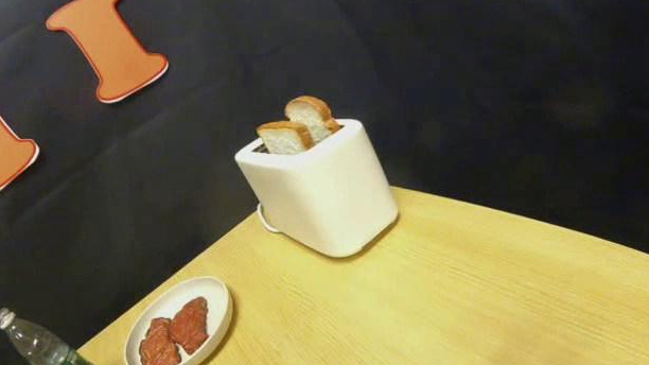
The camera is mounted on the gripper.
Q1. Quick one: the table seen at x=475, y=329 nearer the lens than the point at x=163, y=31? (Y/N)
A1. Y.

Q2. Report the depth value at the point at x=296, y=11. Tell me briefly.
A2. 30.1 inches, roughly.

Q3. How far from the camera would you say the point at x=180, y=176 is? Tell me briefly.
A3. 26.1 inches.

Q4. I'd like the distance from the camera to the point at x=253, y=70. Tell me briefly.
A4. It's about 28.7 inches away.

Q5. what is distance of the point at x=318, y=131 to the camera
Tell me briefly.
A5. The camera is 16.4 inches from the point at x=318, y=131.

Q6. The point at x=227, y=73 is how far from the camera? Tell me briefly.
A6. Roughly 27.4 inches.

